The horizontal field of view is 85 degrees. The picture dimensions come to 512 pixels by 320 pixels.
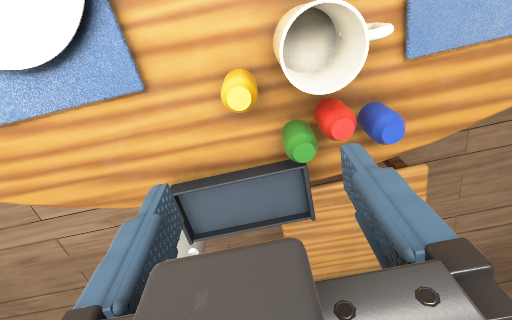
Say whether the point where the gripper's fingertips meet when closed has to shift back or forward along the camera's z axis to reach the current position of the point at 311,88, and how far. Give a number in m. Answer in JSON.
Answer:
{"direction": "forward", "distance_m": 0.131}

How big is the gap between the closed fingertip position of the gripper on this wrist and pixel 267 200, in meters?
0.292

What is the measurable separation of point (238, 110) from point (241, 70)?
6.3 centimetres

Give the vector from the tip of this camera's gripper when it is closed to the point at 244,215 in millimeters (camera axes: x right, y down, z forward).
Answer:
(-20, 77, 300)

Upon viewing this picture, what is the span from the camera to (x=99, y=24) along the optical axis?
1.047ft

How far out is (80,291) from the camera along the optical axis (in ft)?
5.567

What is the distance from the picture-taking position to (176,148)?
40.8 centimetres

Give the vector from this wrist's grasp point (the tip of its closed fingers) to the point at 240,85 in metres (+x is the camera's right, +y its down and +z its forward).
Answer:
(-0.018, -0.097, 0.152)

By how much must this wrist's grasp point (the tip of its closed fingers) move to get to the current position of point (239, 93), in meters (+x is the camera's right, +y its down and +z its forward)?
(-0.019, -0.088, 0.154)

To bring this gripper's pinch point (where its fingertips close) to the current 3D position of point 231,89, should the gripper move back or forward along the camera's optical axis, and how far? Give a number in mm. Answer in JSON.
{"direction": "forward", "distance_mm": 151}

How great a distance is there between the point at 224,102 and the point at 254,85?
40mm

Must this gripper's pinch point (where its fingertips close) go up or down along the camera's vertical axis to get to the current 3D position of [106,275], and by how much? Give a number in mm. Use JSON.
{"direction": "down", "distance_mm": 27}

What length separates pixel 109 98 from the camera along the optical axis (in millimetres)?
361

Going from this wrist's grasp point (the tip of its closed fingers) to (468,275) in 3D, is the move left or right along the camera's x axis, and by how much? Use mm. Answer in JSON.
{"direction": "right", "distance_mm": 54}

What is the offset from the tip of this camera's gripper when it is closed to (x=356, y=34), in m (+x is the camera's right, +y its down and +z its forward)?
(0.099, -0.139, 0.120)

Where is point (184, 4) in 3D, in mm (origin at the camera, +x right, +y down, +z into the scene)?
(-83, -180, 323)

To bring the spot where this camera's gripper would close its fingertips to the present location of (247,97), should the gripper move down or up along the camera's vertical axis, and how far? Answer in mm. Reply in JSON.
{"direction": "up", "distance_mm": 84}

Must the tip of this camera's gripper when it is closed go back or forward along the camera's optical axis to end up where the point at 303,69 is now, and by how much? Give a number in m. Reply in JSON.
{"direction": "forward", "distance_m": 0.198}

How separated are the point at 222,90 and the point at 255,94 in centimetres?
3.8

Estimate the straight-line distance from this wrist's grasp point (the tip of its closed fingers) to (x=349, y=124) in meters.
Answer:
0.215
